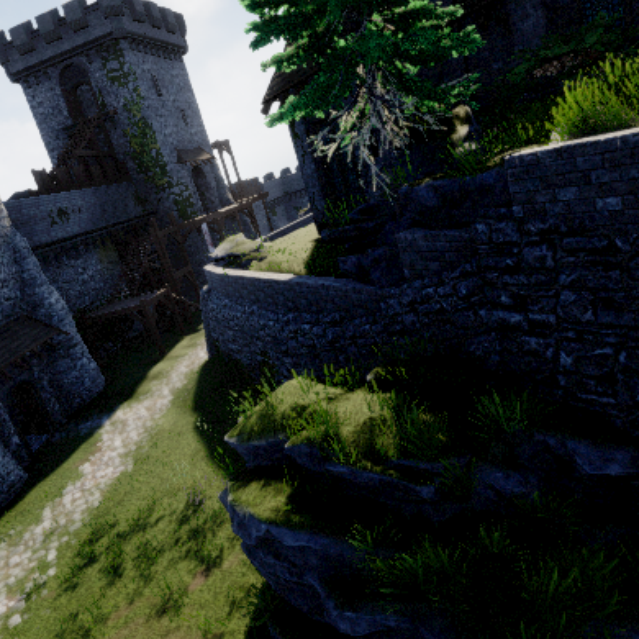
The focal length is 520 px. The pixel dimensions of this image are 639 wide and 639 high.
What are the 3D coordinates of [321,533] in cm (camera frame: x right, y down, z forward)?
(3, 325, 807)

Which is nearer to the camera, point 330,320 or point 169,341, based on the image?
point 330,320

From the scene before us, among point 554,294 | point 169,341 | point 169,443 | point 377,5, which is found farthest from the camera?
point 169,341

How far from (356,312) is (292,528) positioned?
20.4ft

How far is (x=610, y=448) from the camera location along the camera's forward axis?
23.9 feet

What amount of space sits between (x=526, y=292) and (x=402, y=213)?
4402mm

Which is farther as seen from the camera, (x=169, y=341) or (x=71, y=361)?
(x=169, y=341)

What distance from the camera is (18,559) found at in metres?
14.7

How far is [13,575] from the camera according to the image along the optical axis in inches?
552

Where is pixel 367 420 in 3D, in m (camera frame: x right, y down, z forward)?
(0.81, 1.69, 8.91)

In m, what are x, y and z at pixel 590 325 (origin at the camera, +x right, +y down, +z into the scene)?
(3.84, 0.07, 7.49)

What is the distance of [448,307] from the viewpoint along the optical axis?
31.6 ft

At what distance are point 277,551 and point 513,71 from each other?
10793 mm

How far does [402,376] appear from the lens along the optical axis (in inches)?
382

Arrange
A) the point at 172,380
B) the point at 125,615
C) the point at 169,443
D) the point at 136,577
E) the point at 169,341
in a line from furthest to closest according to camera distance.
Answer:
1. the point at 169,341
2. the point at 172,380
3. the point at 169,443
4. the point at 136,577
5. the point at 125,615

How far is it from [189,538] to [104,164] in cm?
3222

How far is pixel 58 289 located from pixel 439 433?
27499mm

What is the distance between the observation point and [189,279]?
3844 cm

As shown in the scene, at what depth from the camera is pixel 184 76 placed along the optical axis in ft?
152

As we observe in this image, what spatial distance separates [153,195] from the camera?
4146 cm

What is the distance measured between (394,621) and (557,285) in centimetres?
520

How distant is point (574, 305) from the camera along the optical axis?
758 centimetres

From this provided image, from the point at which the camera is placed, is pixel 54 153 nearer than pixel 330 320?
No
